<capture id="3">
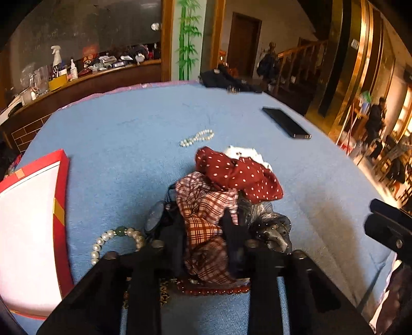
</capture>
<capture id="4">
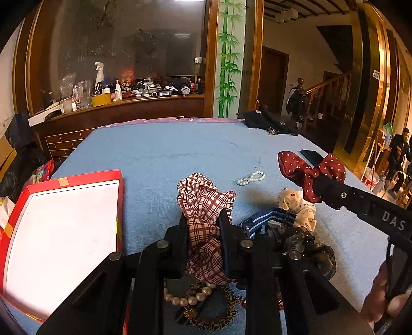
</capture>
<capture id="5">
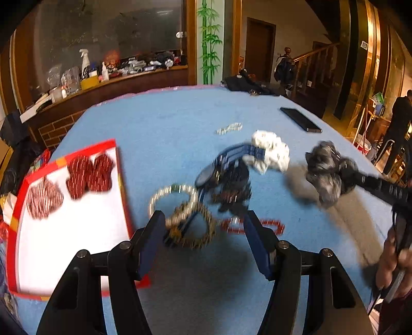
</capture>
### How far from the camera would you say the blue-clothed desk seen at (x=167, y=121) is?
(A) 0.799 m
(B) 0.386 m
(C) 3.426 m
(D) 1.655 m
B

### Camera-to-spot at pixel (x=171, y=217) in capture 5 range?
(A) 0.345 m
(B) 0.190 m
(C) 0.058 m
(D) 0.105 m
B

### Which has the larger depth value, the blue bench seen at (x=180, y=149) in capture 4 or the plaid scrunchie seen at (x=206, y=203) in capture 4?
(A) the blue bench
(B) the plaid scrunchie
A

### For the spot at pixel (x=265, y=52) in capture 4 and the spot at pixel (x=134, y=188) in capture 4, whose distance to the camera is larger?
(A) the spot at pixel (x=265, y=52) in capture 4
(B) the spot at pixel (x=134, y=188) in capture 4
A

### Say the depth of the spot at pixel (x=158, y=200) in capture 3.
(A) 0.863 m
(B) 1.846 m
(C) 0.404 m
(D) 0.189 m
D

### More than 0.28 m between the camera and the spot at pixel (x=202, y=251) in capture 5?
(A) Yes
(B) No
B

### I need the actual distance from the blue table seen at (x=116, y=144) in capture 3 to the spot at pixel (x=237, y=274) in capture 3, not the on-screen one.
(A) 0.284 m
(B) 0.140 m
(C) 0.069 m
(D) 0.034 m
A

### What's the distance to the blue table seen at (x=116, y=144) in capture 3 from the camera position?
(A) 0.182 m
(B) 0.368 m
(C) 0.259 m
C

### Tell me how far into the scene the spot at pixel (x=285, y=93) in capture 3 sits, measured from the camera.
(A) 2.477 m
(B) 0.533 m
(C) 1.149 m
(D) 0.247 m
A

